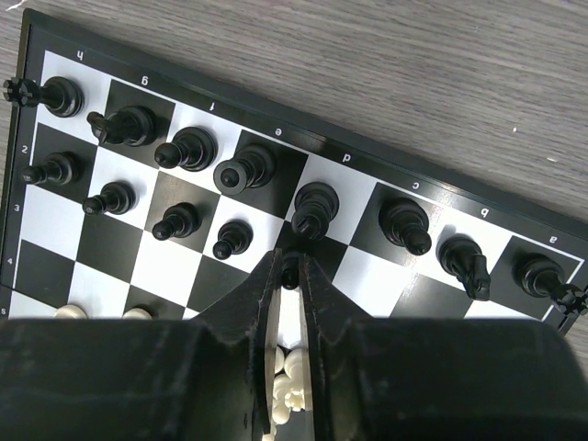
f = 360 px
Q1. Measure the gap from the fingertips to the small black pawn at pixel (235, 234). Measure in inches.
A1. 1.1 inches

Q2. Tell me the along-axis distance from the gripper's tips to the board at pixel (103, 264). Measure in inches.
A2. 0.7 inches

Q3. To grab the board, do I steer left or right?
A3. left

